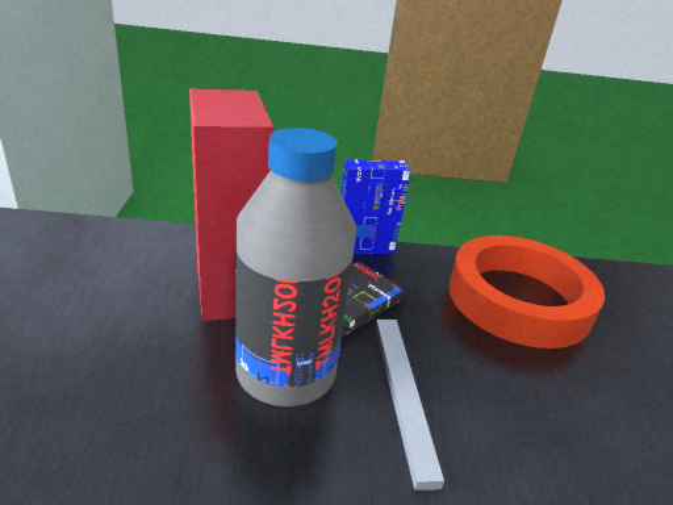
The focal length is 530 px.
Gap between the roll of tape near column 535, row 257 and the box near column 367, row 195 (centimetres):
4.9 centimetres
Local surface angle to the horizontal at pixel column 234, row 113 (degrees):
0 deg
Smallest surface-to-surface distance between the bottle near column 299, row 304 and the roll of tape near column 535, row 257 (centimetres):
10.6 centimetres
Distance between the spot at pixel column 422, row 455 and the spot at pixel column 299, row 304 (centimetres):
9.7 centimetres
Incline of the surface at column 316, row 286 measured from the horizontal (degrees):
90 deg
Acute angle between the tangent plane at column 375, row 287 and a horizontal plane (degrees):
0 deg
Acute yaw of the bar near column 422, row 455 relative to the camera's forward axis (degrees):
9 deg
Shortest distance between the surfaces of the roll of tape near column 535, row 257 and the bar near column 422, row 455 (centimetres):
5.4 centimetres
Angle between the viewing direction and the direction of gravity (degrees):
58 deg
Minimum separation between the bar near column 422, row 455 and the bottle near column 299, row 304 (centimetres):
3.0 centimetres
